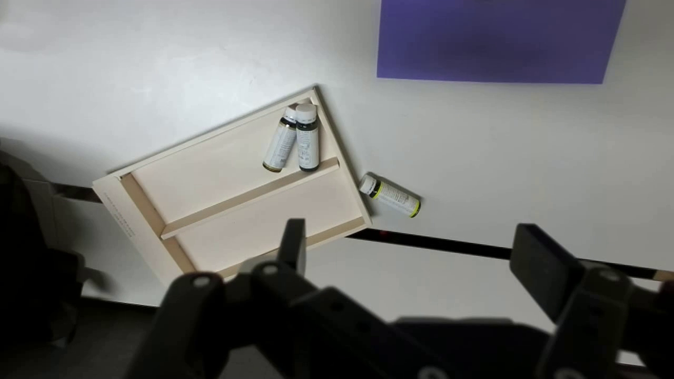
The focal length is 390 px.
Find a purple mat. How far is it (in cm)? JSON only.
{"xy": [489, 48], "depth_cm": 42.8}
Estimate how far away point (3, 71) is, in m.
0.427
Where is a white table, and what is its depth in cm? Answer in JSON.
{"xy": [500, 158], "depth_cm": 47.7}
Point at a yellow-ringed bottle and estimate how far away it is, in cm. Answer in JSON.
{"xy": [392, 196], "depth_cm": 46.9}
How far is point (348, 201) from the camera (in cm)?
49.0
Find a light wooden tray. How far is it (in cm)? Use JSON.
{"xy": [127, 223], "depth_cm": 46.9}
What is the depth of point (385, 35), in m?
0.420
